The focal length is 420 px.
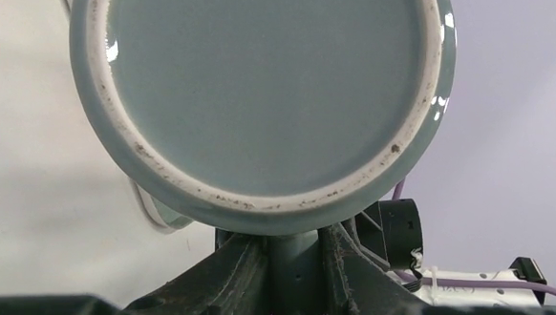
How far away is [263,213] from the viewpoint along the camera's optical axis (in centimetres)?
10.6

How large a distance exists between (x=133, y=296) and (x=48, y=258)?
10.7 cm

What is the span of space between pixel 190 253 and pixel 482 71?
63.5 cm

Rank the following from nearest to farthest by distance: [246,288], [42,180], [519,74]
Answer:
[246,288] < [42,180] < [519,74]

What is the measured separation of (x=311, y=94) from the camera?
10.9cm

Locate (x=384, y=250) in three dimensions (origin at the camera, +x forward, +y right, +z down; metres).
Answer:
(0.290, 0.077, 0.067)

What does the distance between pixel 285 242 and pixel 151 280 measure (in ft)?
1.26

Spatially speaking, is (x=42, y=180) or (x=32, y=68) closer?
(x=42, y=180)

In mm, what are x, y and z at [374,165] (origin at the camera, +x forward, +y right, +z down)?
(106, 25, 2)

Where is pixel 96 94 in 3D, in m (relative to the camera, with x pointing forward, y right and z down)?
(0.106, -0.044, -0.015)

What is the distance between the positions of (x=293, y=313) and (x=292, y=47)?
7.6cm

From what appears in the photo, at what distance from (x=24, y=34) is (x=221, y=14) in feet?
1.24

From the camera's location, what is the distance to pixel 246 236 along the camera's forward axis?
0.12 m

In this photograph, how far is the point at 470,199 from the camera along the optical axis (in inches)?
30.89

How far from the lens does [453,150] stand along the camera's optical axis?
0.79 metres

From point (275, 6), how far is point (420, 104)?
0.05 m

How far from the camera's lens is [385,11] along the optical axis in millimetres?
109

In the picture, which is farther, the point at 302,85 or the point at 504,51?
the point at 504,51

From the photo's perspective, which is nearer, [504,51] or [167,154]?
[167,154]

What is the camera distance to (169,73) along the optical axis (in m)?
0.11

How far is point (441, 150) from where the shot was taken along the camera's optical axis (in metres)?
0.80

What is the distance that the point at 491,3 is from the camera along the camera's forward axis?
0.78 metres

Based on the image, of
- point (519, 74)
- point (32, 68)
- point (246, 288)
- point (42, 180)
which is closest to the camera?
point (246, 288)
